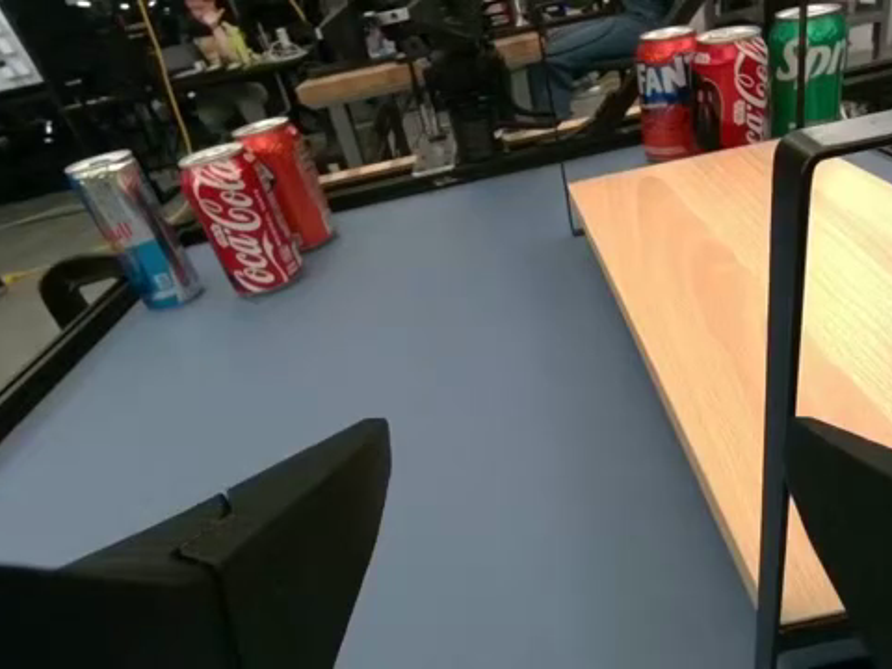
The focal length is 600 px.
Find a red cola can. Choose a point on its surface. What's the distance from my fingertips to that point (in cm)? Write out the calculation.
Where the fingertips would meet: pixel (587, 445), depth ≈ 11.0 cm
Red cola can: pixel (731, 64), depth ≈ 50.8 cm
Ahead = object depth − fingertip depth = 50.8 − 11.0 = 39.8 cm
Right of the fingertips ≈ 15.9 cm
Down from the fingertips ≈ -25.3 cm
Distance = √(ahead² + right² + down²) = √(39.8² + 15.9² + (-25.3)²) = 49.8 cm
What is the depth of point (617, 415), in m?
0.323
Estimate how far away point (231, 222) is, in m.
0.517
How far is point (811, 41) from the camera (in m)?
0.497
